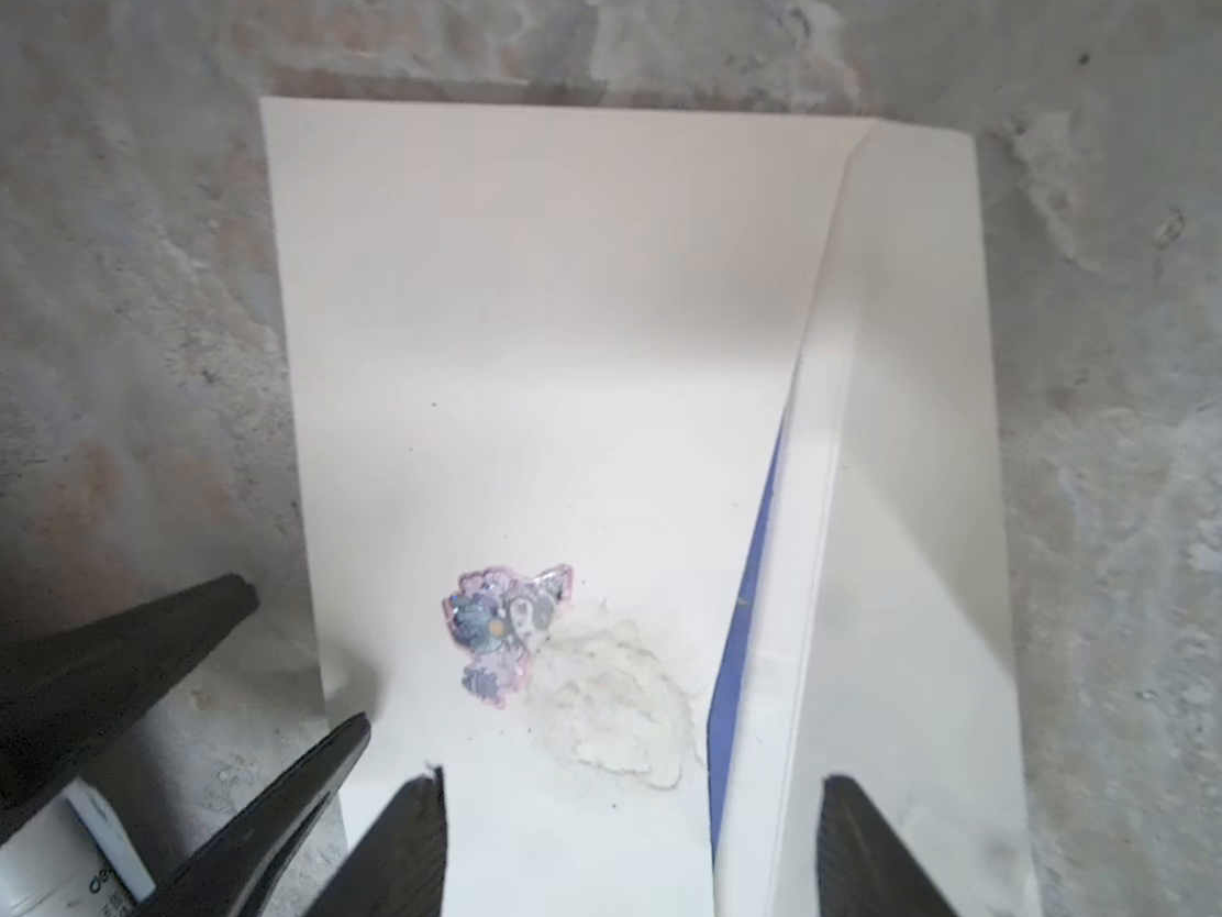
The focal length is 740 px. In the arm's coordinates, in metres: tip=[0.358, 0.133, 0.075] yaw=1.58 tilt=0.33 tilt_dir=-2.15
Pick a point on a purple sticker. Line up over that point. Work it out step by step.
Purple sticker: at (500, 612)
Spot straight below the gripper: (685, 584)
Gap right in the image ≈ -0.040 m
Gap up in the image ≈ -0.013 m
Image right, in the arm's axes = (cos(yaw), sin(yaw)) = (cos(1.58), sin(1.58)) = (-0.009, 1.000)
Image up, in the arm's axes = (-sin(yaw), cos(yaw)) = (-1.000, -0.009)
Move = gap right * image right + gap up * image up = -0.040 * (-0.009, 1.000) + (-0.013) * (-1.000, -0.009) = (0.013, -0.040) m
Goal = tip + move = (0.358, 0.133) + (0.013, -0.040) = (0.371, 0.093) m
Length of the move = sqrt(0.013^2 + (-0.040)^2) = 0.042 m
Lined up before the move (within 0.02 m)? 0.042 >= 0.02, so no
